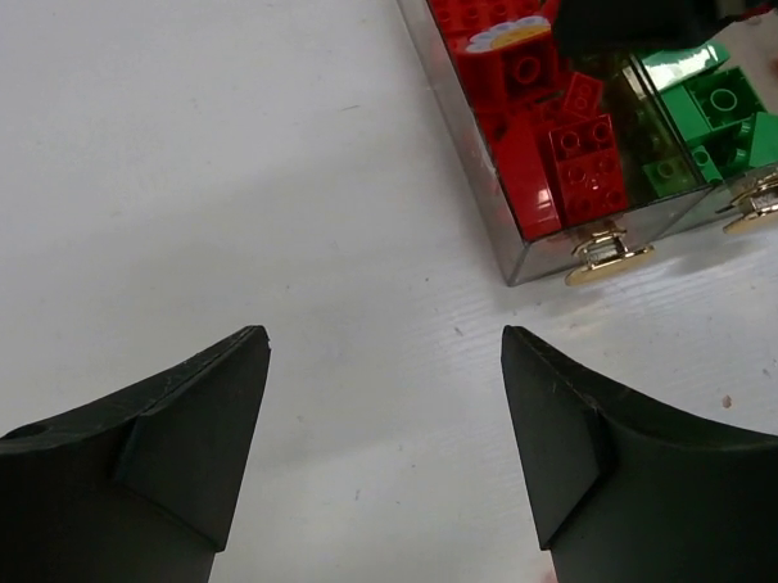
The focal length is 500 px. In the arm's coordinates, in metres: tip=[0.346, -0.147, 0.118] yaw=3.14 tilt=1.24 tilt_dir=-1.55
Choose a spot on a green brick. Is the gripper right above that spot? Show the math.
Green brick: at (692, 123)
Where the gripper would land: (405, 386)
Gap right in the image ~ 0.144 m
Gap up in the image ~ 0.118 m
Image right, in the arm's axes = (cos(yaw), sin(yaw)) = (cos(3.14), sin(3.14)) = (-1.000, 0.002)
Image up, in the arm's axes = (-sin(yaw), cos(yaw)) = (-0.002, -1.000)
Move = gap right * image right + gap up * image up = 0.144 * (-1.000, 0.002) + 0.118 * (-0.002, -1.000) = (-0.144, -0.118) m
Goal = tip + move = (0.346, -0.147) + (-0.144, -0.118) = (0.202, -0.265) m
Distance to move = sqrt((-0.144)**2 + (-0.118)**2) = 0.186 m
Lined up (within 0.02 m)? 0.186 >= 0.02, so no
